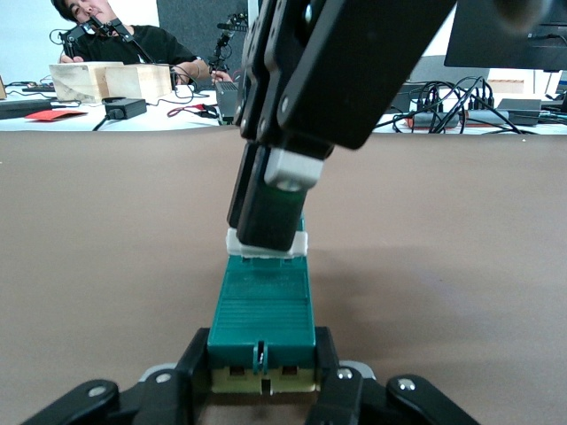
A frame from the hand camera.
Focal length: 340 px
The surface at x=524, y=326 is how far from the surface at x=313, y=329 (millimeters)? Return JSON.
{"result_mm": 124}
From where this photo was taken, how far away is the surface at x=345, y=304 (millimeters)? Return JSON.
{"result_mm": 195}
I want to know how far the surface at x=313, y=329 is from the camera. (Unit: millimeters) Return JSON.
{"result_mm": 136}
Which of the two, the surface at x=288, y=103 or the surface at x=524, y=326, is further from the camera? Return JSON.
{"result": "surface at x=524, y=326"}
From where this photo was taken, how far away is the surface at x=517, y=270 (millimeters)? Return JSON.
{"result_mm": 226}
